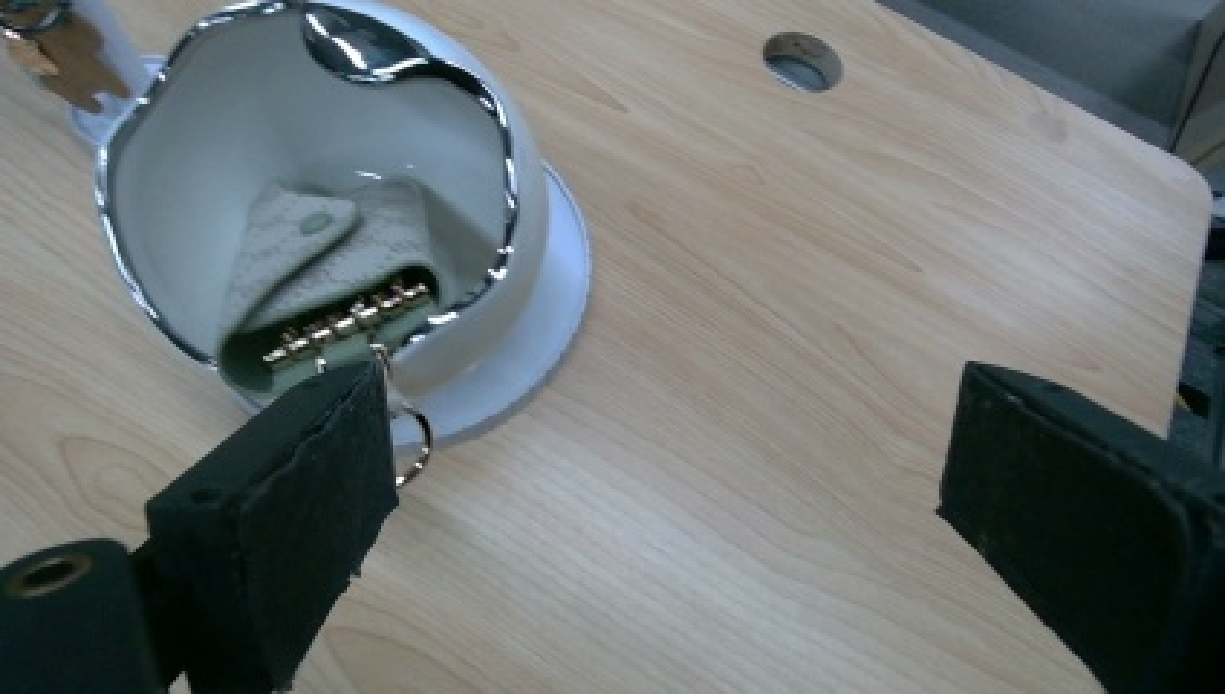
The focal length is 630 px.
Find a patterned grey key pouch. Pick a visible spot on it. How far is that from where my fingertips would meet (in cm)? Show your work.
Where the fingertips would meet: pixel (660, 394), depth: about 11.2 cm
Patterned grey key pouch: pixel (342, 267), depth: about 17.8 cm
Forward = object depth - fingertip depth = 17.8 - 11.2 = 6.6 cm
Right of the fingertips: about -8.5 cm
Down from the fingertips: about -3.1 cm
Total distance = sqrt(forward^2 + right^2 + down^2) = sqrt(6.6^2 + (-8.5)^2 + (-3.1)^2) = 11.2 cm
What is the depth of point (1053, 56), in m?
1.237
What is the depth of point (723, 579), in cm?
24.4
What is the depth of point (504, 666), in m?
0.222
